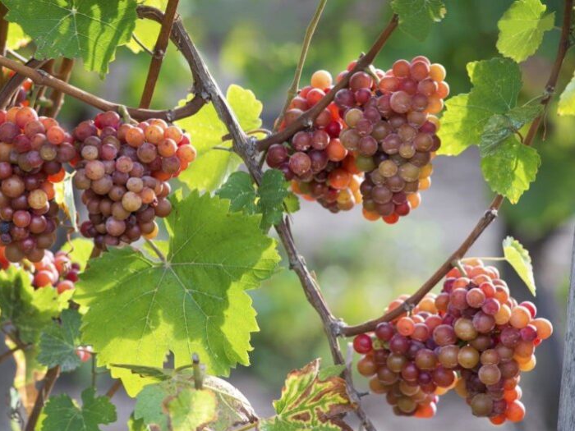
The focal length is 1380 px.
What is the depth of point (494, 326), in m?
0.868
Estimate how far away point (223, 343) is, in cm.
87.1
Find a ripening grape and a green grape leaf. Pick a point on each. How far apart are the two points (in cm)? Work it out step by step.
Ripening grape: pixel (455, 348), depth ≈ 87.5 cm
Green grape leaf: pixel (180, 293), depth ≈ 88.0 cm
Difference across the image ≈ 17.9 cm
Depth difference = 88.0 − 87.5 = 0.5 cm
Distance = √(difference across the image² + depth difference²) = √(17.9² + 0.5²) = 17.9 cm
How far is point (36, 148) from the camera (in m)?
0.804
